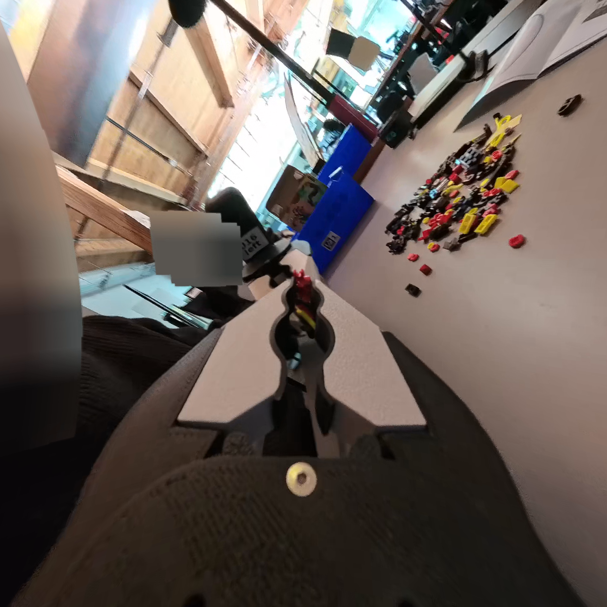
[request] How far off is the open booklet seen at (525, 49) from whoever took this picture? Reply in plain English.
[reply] The distance from the camera to the open booklet seen at (525, 49) is 27.9 cm.
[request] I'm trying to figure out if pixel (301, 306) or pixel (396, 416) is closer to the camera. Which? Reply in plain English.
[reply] Weighing pixel (301, 306) against pixel (396, 416) for camera distance, the nearer is pixel (396, 416).
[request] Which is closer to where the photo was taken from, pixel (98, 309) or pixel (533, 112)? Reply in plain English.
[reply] Of pixel (98, 309) and pixel (533, 112), the lower depth value goes to pixel (533, 112).
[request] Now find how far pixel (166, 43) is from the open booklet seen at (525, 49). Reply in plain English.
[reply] The distance of the open booklet seen at (525, 49) from pixel (166, 43) is about 403.3 cm.
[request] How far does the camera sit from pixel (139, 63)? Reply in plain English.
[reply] The z-distance from the camera to pixel (139, 63) is 308.2 cm.
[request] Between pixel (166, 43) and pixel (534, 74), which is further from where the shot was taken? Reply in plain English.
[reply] When pixel (534, 74) and pixel (166, 43) are compared by camera distance, the farther is pixel (166, 43).
